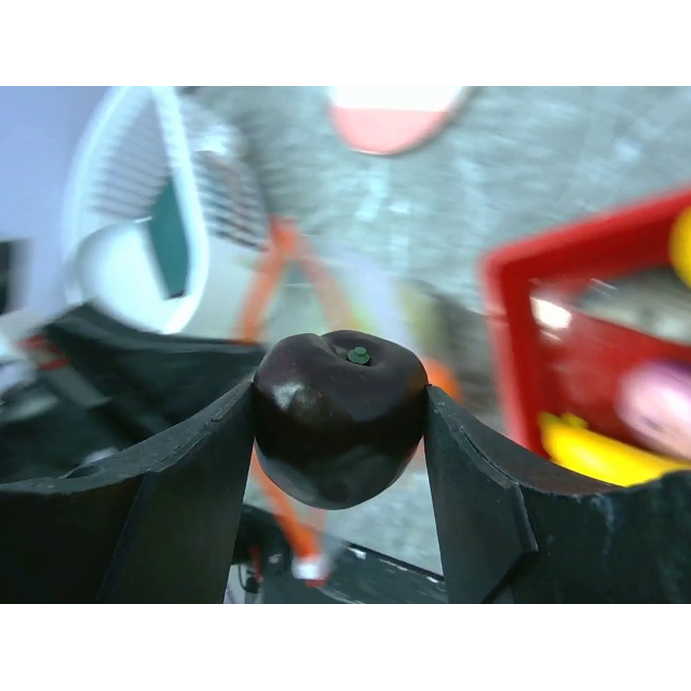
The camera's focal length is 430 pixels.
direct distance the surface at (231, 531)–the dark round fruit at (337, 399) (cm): 4.8
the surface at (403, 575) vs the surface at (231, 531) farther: surface at (403, 575)
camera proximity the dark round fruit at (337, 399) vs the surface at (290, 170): dark round fruit at (337, 399)
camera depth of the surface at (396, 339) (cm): 50.8
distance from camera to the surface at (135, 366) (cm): 25.0
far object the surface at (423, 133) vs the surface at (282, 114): surface at (282, 114)
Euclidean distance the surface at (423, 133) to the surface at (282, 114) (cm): 26.9
